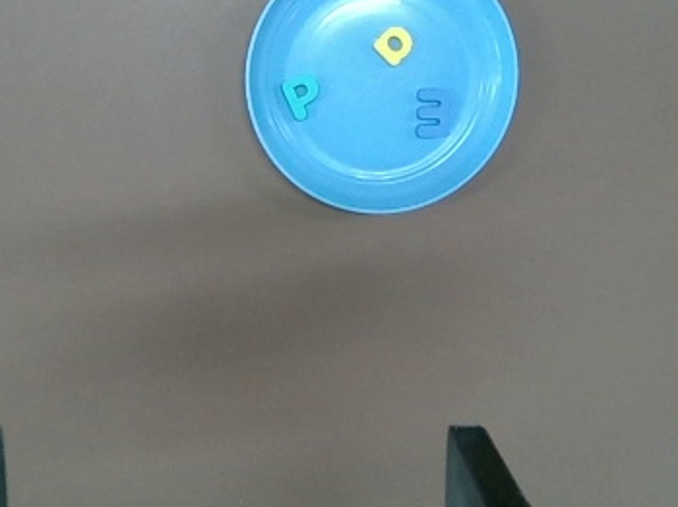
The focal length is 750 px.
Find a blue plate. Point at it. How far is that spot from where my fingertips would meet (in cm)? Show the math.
Where the fingertips would meet: pixel (228, 443), depth ≈ 16.4 cm
Blue plate: pixel (382, 62), depth ≈ 55.9 cm
Forward = object depth − fingertip depth = 55.9 − 16.4 = 39.5 cm
Right of the fingertips ≈ 9.0 cm
Down from the fingertips ≈ -13.4 cm
Distance = √(forward² + right² + down²) = √(39.5² + 9.0² + (-13.4)²) = 42.7 cm
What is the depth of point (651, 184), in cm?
58.7
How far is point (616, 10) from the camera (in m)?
0.56
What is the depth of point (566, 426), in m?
0.62
